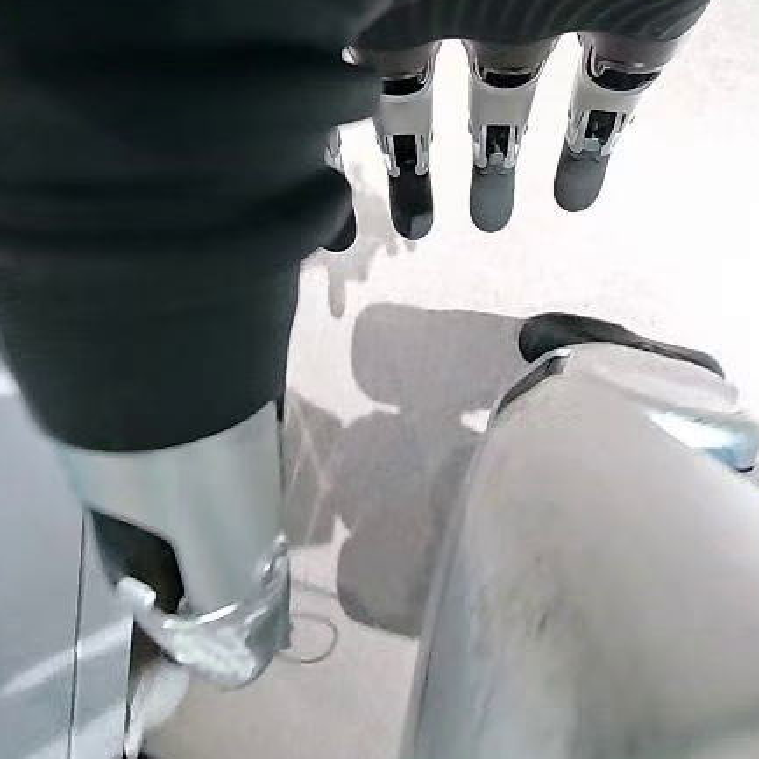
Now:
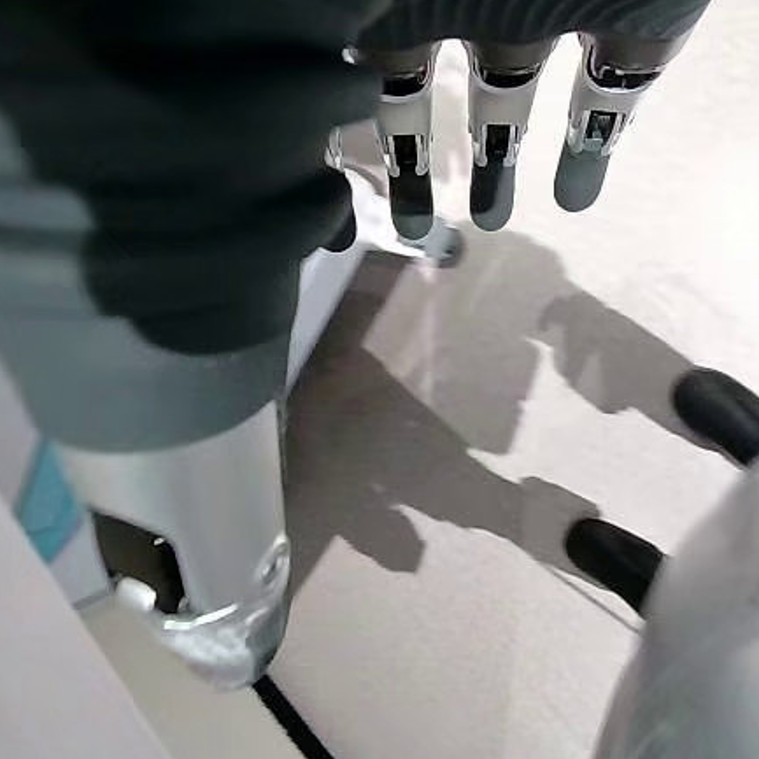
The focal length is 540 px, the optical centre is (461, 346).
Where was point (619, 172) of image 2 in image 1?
hidden
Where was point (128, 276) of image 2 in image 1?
on the gripper
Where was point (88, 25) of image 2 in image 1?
on the gripper
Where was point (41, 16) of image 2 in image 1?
on the gripper
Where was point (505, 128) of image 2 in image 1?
on the gripper
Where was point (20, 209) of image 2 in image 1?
on the gripper
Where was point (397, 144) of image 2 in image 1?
on the gripper
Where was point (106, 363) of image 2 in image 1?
on the gripper
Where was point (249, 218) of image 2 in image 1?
on the gripper
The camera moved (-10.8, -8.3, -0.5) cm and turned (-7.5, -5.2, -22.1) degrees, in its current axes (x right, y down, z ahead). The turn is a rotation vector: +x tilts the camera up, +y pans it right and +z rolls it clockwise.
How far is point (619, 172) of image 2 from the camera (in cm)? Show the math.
Same point in image 1: hidden, so can't triangulate
Depth by eye ≈ 61.6 cm
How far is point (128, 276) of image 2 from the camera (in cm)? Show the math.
Same point in image 1: it moves with the camera, so can't triangulate
Depth by eye ≈ 5.0 cm
